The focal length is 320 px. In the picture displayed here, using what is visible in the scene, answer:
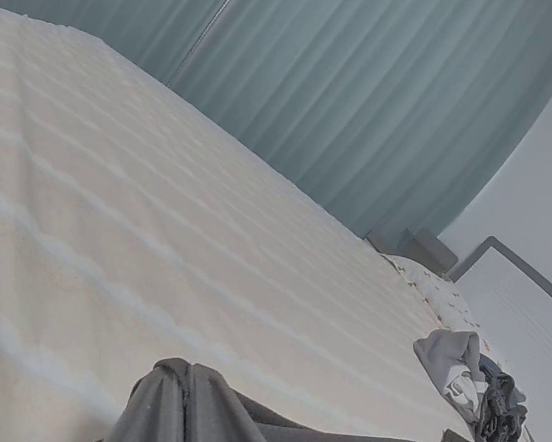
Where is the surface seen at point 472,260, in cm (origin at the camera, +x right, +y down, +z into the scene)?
(109.8, 22.0, 174.6)

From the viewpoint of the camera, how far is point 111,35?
1.176 metres

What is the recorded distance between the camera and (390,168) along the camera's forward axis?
5.512 ft

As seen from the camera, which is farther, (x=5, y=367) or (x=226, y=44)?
(x=226, y=44)

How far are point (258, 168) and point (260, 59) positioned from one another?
25.86 inches

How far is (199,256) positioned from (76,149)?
0.171 meters

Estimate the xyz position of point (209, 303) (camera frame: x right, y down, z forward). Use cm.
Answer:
(-5.5, 7.1, 27.0)

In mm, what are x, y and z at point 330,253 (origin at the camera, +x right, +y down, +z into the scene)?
(128, 75, 780)

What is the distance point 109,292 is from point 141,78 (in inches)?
33.90

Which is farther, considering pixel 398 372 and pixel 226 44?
pixel 226 44

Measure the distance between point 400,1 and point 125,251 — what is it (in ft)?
5.448

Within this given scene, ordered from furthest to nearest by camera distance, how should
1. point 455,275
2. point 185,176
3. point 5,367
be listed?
point 455,275 > point 185,176 > point 5,367

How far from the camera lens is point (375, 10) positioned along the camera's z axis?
1335 mm

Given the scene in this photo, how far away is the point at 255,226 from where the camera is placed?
1.714 ft

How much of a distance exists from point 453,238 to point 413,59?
103.8cm

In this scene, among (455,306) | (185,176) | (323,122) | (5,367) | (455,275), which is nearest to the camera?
(5,367)

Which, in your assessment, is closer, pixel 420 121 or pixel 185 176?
pixel 185 176

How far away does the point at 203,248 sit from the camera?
337mm

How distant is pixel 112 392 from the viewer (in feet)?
0.464

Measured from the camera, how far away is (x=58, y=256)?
0.570 feet

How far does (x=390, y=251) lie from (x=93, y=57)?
1604 millimetres

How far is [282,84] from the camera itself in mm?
1414

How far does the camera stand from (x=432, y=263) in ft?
5.840
